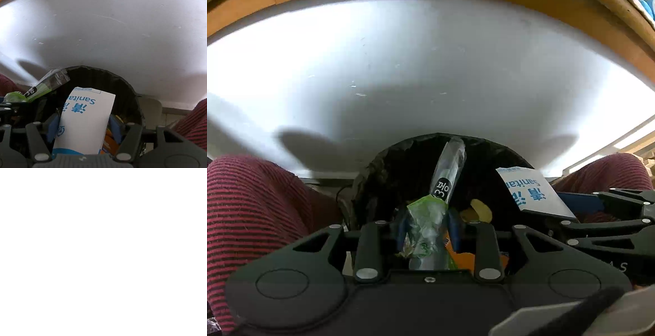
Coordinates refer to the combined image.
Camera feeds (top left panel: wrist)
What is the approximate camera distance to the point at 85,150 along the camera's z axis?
0.389 feet

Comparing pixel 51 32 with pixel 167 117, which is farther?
pixel 167 117

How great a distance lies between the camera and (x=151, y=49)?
0.880 ft

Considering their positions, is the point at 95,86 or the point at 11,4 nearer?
the point at 11,4

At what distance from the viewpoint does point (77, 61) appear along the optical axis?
0.376m

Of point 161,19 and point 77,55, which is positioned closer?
point 161,19

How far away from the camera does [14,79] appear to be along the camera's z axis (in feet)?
2.286

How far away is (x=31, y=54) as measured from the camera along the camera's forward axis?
39.1cm

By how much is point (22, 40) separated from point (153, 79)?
14.75 inches

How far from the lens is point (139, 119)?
22.9 cm

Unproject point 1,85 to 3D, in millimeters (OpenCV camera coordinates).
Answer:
(-270, 5, 300)

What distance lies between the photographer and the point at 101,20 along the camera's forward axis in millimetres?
229

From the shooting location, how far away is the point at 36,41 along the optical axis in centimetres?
32.1

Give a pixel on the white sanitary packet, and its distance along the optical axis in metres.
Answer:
(85, 119), 0.135 metres

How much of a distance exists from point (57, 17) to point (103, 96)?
0.182 metres

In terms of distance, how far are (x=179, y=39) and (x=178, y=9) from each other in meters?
0.068

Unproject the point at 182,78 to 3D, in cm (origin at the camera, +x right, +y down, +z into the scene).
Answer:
(20.8, -1.4, 32.7)

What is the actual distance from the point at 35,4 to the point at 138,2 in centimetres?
18.1
